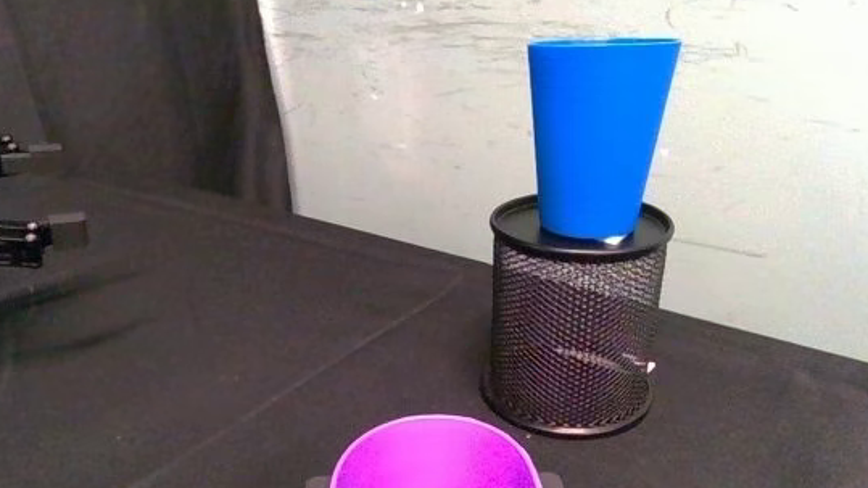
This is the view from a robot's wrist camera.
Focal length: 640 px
The distance from the camera to the blue cup is 25.1 cm.
Measured across, the blue cup comes to 5.0 cm.
Judging from the image, the blue cup is about 8.4 cm long.
